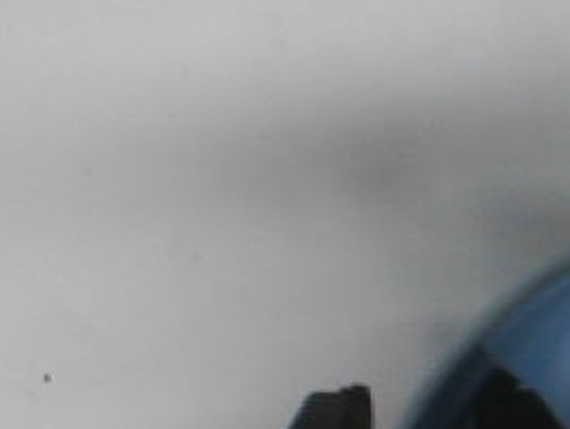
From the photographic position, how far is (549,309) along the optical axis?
0.164 metres

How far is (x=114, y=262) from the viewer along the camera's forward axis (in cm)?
16.6

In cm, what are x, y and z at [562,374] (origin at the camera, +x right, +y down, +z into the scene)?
(4.4, 2.6, 16.4)

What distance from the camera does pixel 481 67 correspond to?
0.165 m

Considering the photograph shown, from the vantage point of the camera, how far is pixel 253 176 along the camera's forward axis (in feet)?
0.544

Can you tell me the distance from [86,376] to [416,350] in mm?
51

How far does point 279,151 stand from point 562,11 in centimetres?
5.0

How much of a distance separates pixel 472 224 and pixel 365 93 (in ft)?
0.088

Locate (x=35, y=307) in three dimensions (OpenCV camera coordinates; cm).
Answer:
(-3.7, 1.4, 16.7)

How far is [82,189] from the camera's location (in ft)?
0.547

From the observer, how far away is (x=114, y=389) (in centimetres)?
16.6

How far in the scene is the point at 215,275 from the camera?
166 mm

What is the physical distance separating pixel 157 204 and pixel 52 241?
17 mm

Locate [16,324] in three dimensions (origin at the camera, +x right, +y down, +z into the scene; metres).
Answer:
(-0.040, 0.017, 0.167)

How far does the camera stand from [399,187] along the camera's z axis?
0.165 metres

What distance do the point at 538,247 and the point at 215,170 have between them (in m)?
0.053

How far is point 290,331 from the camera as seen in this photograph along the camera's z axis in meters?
0.165
